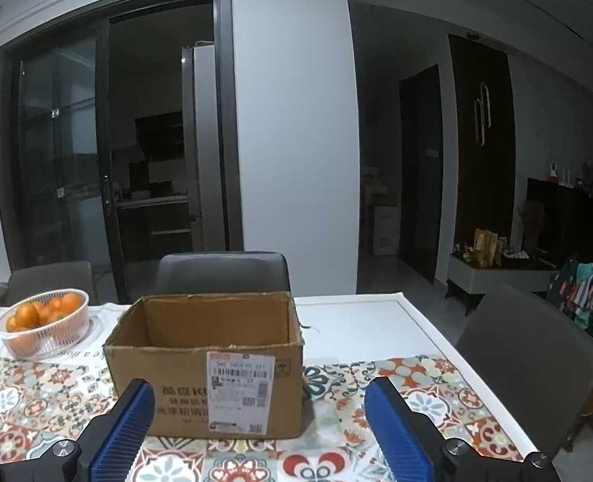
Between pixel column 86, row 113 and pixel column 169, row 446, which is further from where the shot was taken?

pixel column 86, row 113

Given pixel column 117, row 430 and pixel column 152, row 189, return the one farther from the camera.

pixel column 152, row 189

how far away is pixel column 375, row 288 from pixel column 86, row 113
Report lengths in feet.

8.5 ft

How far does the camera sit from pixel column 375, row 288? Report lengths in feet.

9.2 ft

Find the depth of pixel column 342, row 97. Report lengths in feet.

4.9 ft

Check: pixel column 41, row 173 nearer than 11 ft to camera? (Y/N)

Y

